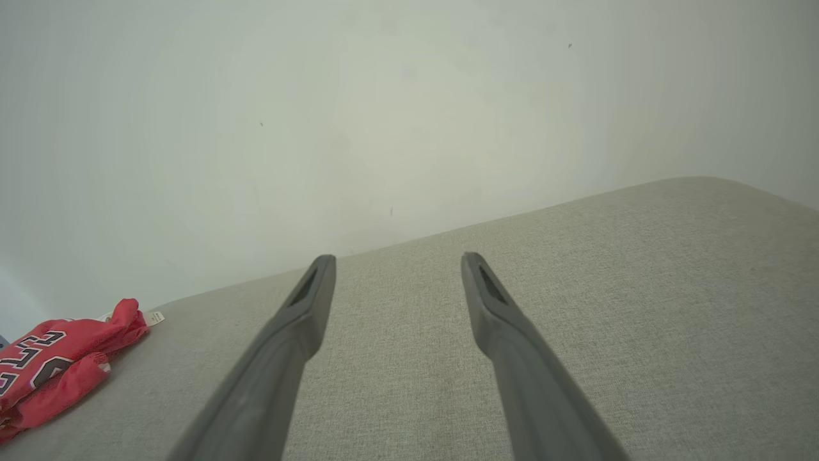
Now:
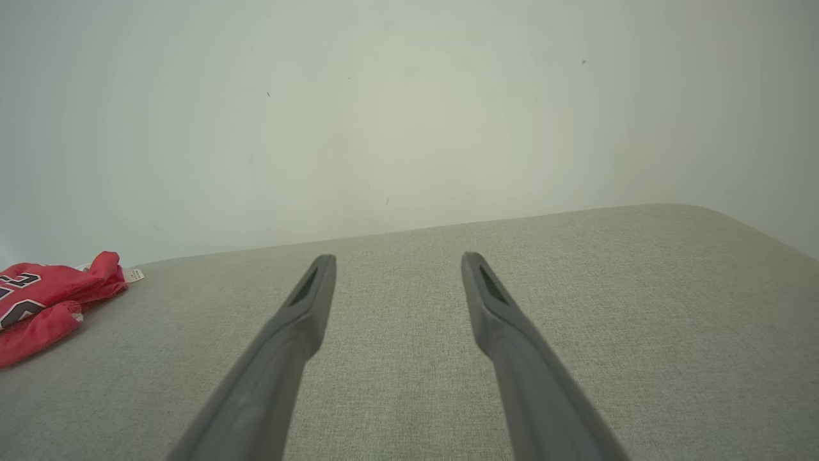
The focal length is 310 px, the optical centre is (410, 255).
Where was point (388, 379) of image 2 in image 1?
[406, 401]
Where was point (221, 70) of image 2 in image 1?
[213, 108]
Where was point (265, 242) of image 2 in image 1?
[277, 268]
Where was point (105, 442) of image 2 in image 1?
out of view
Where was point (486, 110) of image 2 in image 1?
[476, 109]
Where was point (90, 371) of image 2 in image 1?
[121, 420]
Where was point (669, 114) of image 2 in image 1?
[665, 85]
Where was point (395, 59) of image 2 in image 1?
[379, 72]
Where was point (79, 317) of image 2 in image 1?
[106, 368]
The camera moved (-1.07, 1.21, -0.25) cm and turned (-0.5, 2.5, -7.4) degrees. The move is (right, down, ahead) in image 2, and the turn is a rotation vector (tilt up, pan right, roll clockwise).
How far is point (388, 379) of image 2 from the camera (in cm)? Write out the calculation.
Same point in image 1: (406, 401)
Lens distortion: small
With the camera's turn undone = (406, 401) rotated by (0.5, -2.5, 7.4) degrees = (374, 396)
Disparity in y = 396 - 379 = 17 px
Pixels from centre = 396 - 255 = 141 px
Depth = (focal length · move down - pixels from centre · move ahead) / disparity = (310 · 1.21 - 141 · (-0.25)) / 17 = (375.1 - (-35.25)) / 17 = 410.35 / 17 = 24.1 cm
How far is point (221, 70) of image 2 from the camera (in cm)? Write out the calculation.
Same point in image 1: (213, 108)
Lens distortion: small
With the camera's turn undone = (213, 108) rotated by (0.5, -2.5, 7.4) degrees = (214, 75)
Disparity in x = 214 - 221 = -7 px, too small to triangulate
Depth by eye ≈ 58.4 cm
